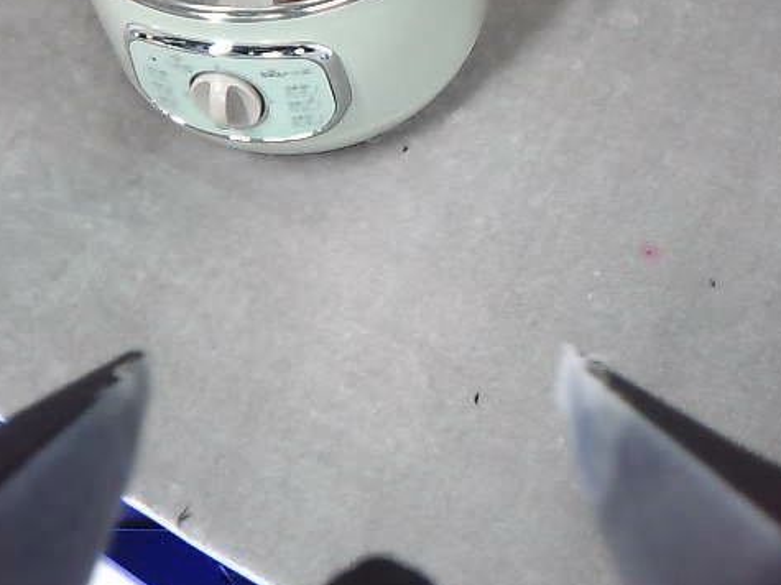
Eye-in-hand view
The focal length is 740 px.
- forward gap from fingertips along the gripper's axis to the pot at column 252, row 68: 0.261 metres
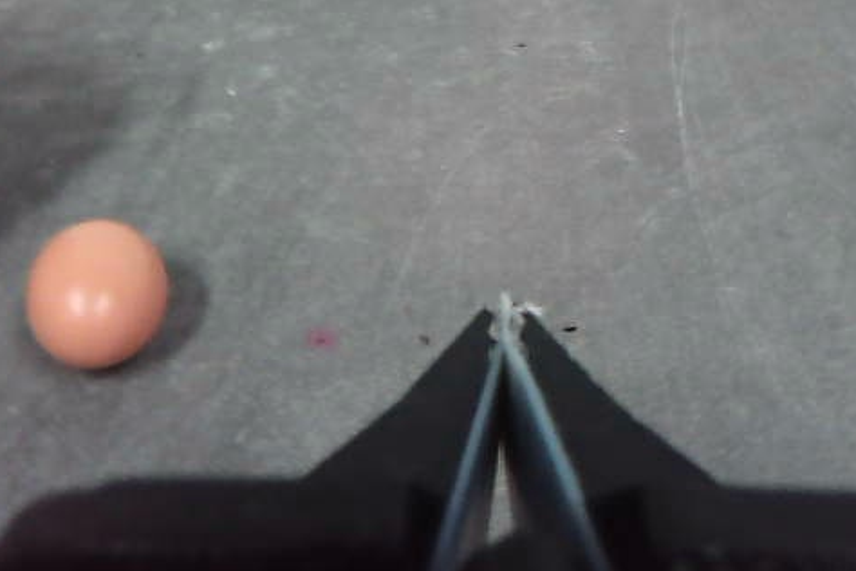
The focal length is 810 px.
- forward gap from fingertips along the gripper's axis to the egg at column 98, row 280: 0.119 metres
